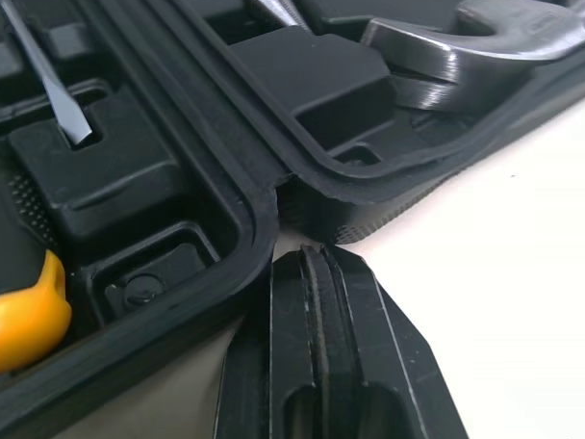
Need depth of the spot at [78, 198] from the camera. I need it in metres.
approximately 0.082 metres
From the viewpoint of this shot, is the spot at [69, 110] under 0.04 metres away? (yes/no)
no
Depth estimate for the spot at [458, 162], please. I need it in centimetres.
approximately 8.4 centimetres
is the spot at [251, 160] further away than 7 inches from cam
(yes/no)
no
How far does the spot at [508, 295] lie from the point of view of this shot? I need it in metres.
approximately 0.101 metres
